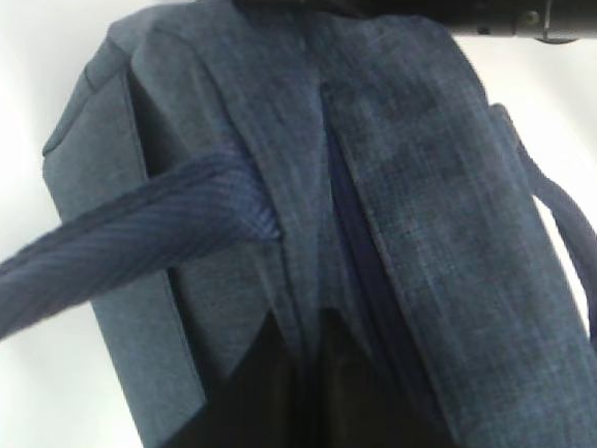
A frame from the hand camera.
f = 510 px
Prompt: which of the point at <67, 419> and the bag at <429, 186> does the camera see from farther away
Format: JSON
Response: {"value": "point at <67, 419>"}

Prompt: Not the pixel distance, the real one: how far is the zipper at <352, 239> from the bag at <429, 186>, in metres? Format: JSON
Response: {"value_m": 0.020}

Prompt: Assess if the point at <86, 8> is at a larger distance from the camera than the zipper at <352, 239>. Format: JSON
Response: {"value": true}

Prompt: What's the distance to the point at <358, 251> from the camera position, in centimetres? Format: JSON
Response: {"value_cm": 10.6}

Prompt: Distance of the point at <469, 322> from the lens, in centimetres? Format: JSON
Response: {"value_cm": 10.5}

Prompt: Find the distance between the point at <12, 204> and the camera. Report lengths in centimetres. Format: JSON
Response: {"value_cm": 23.3}

